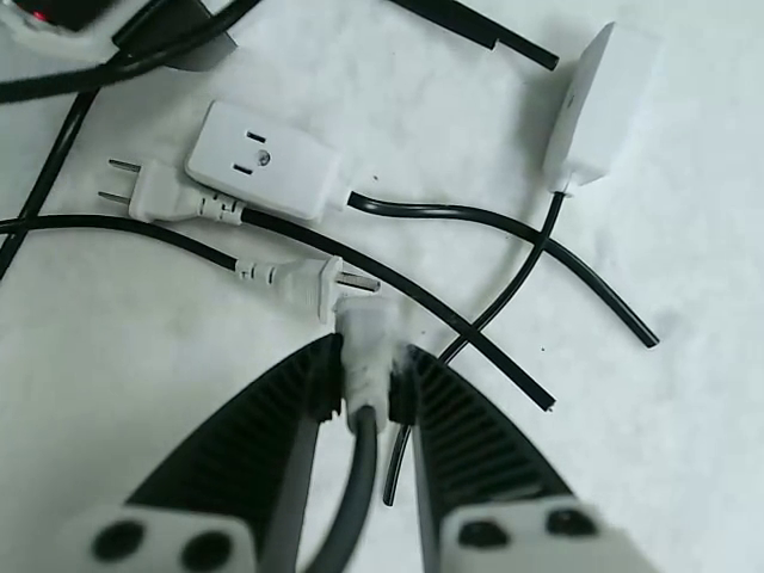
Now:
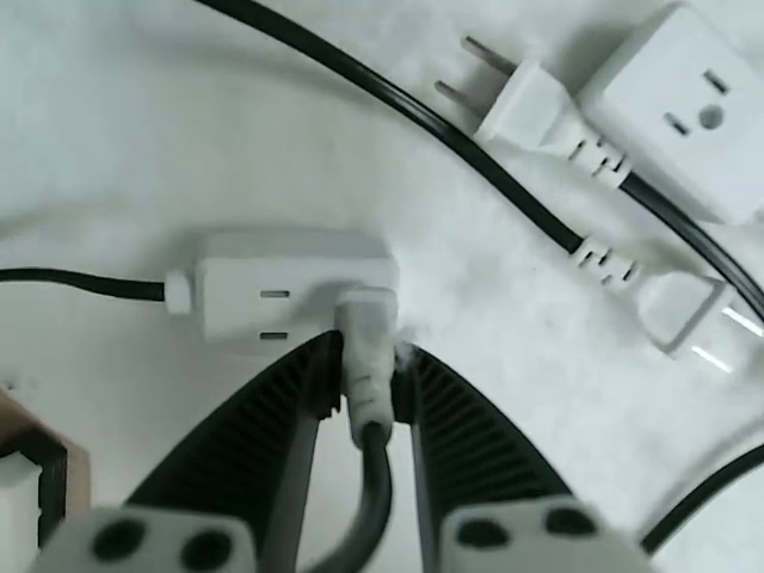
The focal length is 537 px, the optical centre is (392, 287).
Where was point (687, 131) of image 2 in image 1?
[250, 171]
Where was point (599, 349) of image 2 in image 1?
[292, 336]
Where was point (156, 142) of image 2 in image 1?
out of view
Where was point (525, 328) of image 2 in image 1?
[234, 340]
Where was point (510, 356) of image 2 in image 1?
[230, 364]
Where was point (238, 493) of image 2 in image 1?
on the gripper
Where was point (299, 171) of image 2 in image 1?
[34, 283]
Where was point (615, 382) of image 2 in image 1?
hidden
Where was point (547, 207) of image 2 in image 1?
[215, 250]
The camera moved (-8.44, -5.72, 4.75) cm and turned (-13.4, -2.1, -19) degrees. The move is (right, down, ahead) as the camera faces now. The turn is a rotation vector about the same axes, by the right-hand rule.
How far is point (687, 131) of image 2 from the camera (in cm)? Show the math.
Match in image 1: (250, 171)
Lens distortion: small
Corrected for the turn = (250, 171) rotated by (13.4, 2.1, 19) degrees = (329, -8)
Disparity in x = 329 - 687 = -358 px
Pixels from centre = 329 - 392 = -63 px
Depth = (focal length * move right - pixels from centre * move ahead) / disparity = (537 * (-8.44) - (-63) * 4.75) / (-358) = (-4532.28 - (-299.25)) / (-358) = -4233.03 / (-358) = 11.8 cm
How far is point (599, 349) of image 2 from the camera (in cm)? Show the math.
Match in image 1: (292, 336)
Lens distortion: small
Corrected for the turn = (292, 336) rotated by (13.4, 2.1, 19) degrees = (321, 180)
Disparity in x = 321 - 599 = -278 px
Pixels from centre = 321 - 392 = -71 px
Depth = (focal length * move right - pixels from centre * move ahead) / disparity = (537 * (-8.44) - (-71) * 4.75) / (-278) = (-4532.28 - (-337.25)) / (-278) = -4195.03 / (-278) = 15.1 cm
